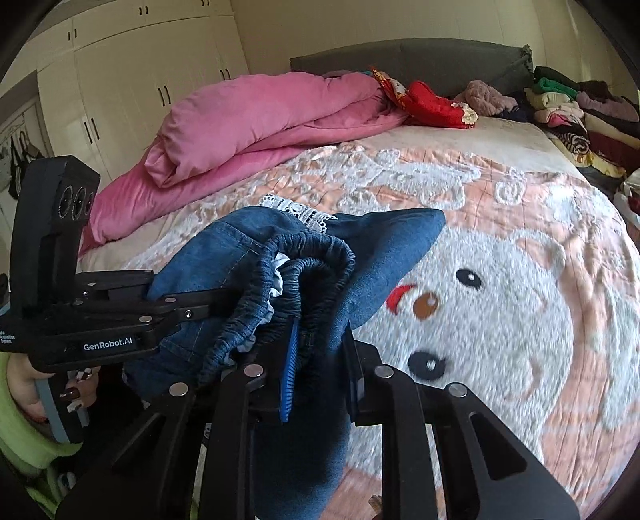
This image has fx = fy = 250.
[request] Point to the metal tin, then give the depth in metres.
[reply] Metal tin not visible
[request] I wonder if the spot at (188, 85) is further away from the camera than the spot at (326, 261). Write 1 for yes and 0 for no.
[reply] 1
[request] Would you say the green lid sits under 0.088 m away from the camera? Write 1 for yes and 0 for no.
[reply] Not in this picture
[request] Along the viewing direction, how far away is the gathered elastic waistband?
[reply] 0.135 m
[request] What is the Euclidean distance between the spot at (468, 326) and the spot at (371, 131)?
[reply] 0.791 m
